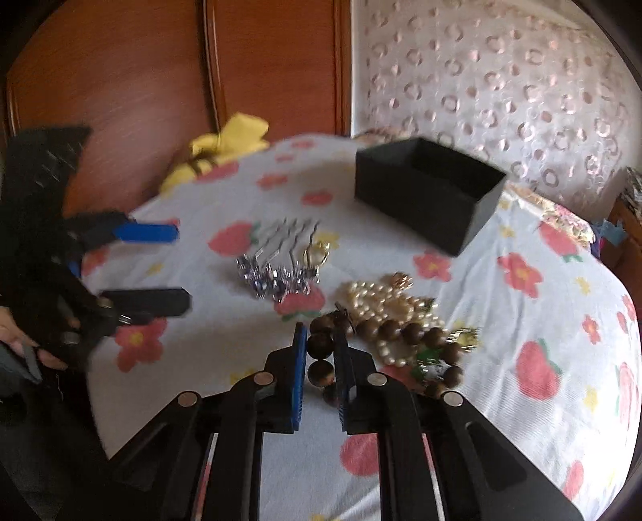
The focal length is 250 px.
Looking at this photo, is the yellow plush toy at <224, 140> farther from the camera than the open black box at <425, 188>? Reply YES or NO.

YES

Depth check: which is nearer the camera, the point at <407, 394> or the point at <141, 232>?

It looks like the point at <407, 394> is nearer.

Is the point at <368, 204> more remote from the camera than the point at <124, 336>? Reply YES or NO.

YES

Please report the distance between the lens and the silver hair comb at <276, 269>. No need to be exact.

About 19 centimetres.

